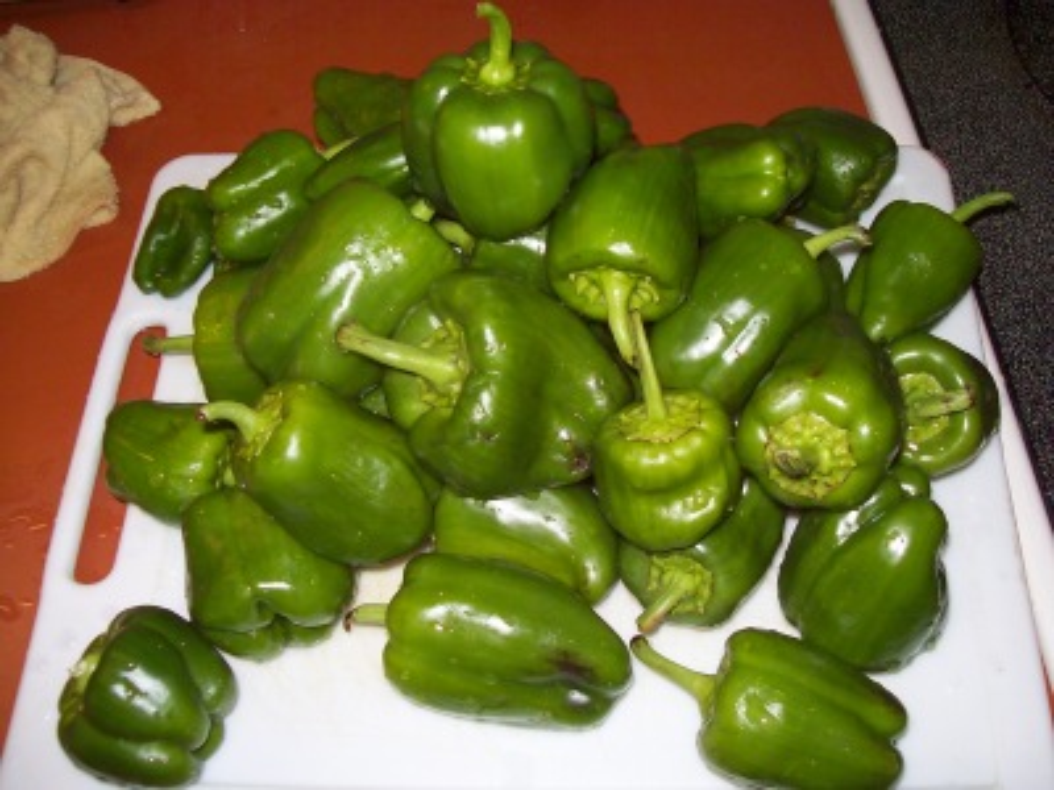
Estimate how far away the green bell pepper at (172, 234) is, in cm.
59.8
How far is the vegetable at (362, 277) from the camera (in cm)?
48.0
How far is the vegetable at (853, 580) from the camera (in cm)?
50.0
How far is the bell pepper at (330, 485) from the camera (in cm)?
50.0
